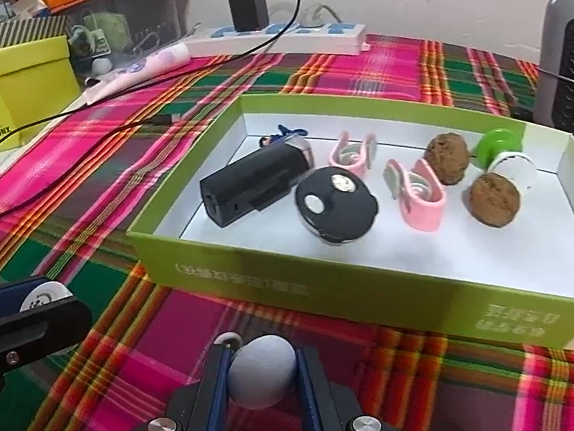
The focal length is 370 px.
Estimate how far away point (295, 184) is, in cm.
20.7
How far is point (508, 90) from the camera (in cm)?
29.3
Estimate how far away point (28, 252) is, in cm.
22.3
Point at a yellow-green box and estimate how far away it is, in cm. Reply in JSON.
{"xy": [13, 86], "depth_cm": 32.8}
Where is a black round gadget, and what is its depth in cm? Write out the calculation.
Location: (336, 203)
Endpoints: (309, 173), (362, 236)
Apparent size = sqrt((362 - 309)^2 + (236 - 173)^2) = 82 px
True size ≈ 4.0 cm
Depth = focal length * true size / apparent size = 370 * 4.0 / 82 = 18.0 cm
